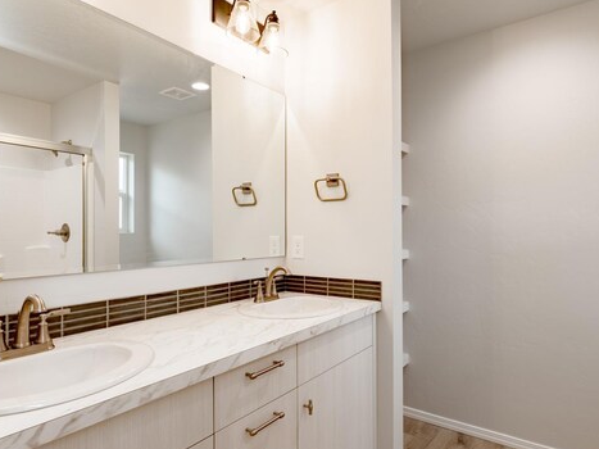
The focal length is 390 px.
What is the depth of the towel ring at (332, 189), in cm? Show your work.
Endpoints: (313, 187), (347, 187)
Actual size ≈ 17.1 cm
Size in the image = 347 - 313 = 34 px
Distance = focal length × actual size / size in the image = 390 × 17.1 / 34 = 196.1 cm
